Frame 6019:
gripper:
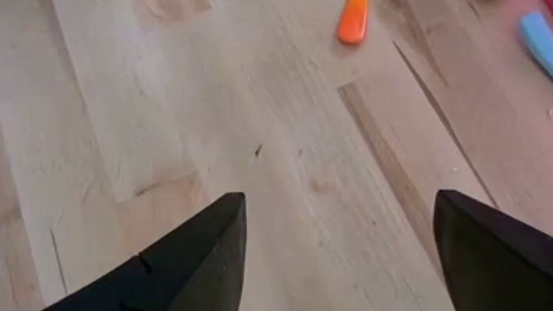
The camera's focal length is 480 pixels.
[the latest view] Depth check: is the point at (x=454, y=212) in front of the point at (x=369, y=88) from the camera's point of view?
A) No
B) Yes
B)

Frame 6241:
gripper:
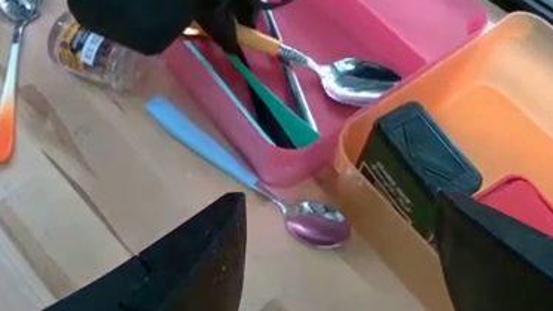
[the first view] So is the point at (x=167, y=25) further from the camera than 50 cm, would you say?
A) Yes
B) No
B)

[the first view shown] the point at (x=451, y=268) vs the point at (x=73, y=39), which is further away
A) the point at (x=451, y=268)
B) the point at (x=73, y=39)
B)

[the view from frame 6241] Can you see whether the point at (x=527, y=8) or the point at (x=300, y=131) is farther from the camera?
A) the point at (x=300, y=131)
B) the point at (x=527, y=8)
B)

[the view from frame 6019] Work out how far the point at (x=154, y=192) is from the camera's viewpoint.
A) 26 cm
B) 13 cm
A)

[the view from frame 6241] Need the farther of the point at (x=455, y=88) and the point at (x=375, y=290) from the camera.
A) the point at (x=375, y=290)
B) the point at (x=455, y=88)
B)

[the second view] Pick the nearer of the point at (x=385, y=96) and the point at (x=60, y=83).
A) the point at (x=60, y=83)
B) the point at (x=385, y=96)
B)

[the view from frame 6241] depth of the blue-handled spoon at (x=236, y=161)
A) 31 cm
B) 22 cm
A)

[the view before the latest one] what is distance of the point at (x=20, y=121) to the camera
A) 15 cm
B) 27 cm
B)

